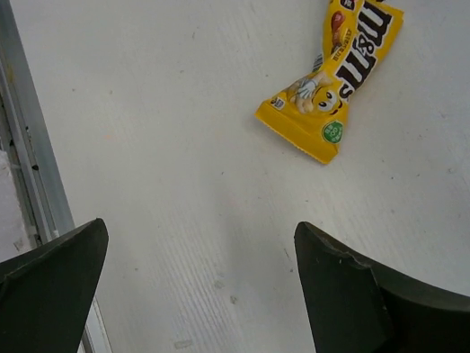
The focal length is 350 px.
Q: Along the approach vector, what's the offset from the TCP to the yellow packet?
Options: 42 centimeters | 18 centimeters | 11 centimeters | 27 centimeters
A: 11 centimeters
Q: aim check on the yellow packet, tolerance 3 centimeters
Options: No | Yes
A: No
